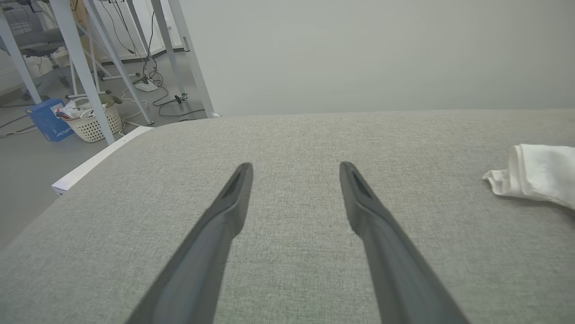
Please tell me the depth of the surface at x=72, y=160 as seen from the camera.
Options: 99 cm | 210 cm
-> 99 cm
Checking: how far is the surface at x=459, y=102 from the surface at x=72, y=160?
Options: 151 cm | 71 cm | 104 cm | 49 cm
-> 151 cm
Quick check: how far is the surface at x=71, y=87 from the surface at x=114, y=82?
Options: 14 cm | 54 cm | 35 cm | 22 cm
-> 35 cm
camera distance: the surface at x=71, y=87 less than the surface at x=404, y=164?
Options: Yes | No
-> No
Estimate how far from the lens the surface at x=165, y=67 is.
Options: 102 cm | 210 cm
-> 210 cm
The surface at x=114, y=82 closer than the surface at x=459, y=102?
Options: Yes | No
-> No
